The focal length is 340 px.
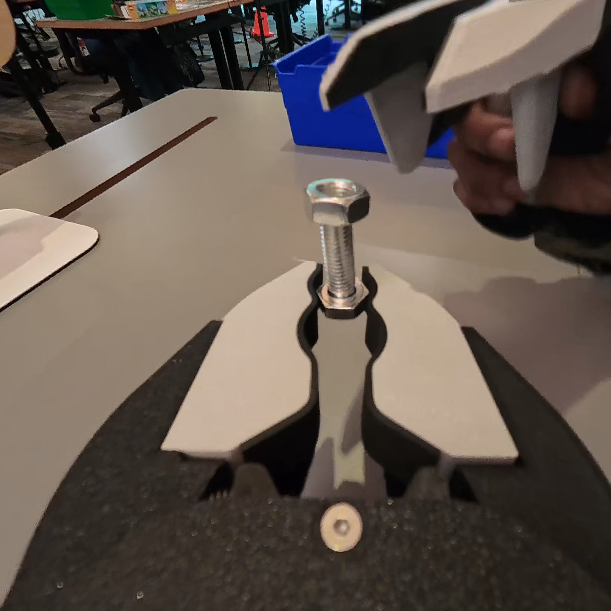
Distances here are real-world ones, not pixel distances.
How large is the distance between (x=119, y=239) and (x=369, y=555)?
388mm

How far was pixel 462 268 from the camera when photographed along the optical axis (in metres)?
0.282

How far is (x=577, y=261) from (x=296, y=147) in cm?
38.7

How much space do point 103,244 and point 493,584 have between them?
1.325 feet

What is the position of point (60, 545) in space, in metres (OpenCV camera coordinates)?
(-0.035, 0.035, 0.056)

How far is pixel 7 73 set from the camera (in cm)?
379.1

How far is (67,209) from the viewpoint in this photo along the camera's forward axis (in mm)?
425

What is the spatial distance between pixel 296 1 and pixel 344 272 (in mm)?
4661

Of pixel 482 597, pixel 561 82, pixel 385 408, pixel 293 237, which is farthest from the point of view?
pixel 293 237

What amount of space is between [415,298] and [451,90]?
5.6 centimetres

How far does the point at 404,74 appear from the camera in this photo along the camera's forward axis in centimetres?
12.9

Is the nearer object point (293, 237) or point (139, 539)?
point (139, 539)

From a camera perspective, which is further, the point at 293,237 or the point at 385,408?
the point at 293,237

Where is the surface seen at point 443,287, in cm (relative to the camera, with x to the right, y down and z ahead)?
(11.7, -1.6, 27.0)

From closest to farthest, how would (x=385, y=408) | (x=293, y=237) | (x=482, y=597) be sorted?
(x=482, y=597), (x=385, y=408), (x=293, y=237)

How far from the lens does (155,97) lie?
266.1cm

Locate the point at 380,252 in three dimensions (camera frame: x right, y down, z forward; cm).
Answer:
(7.3, -5.1, 31.0)

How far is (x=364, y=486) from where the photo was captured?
181 mm

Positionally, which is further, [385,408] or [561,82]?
[561,82]

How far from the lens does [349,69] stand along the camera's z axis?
0.344 feet

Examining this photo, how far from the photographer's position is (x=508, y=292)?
25.7 cm

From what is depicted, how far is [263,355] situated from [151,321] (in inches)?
8.86

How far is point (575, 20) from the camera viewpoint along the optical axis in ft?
0.256
